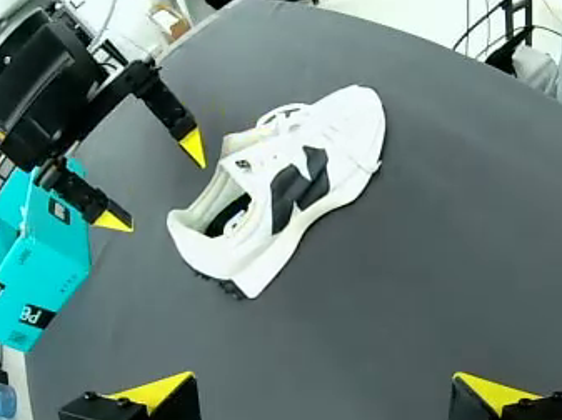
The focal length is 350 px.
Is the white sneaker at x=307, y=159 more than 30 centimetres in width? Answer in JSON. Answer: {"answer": false}
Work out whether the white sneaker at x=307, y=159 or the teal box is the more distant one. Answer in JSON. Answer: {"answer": "teal box"}
